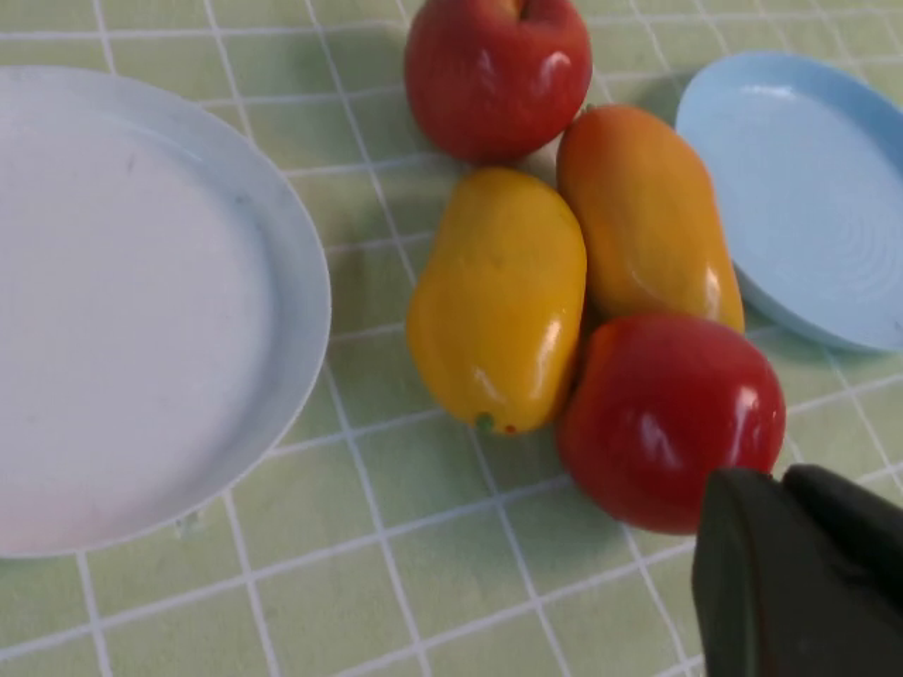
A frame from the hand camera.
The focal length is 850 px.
From this photo, how wide is the yellow mango seen at (497, 302) (cm)? Format: JSON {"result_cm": 6.3}
the depth at the blue plate seen at (797, 144) (cm)? Format: JSON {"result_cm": 48.1}
How far is the yellow mango seen at (497, 302) from me, looking through this camera (cm)? Format: JSON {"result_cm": 31.0}
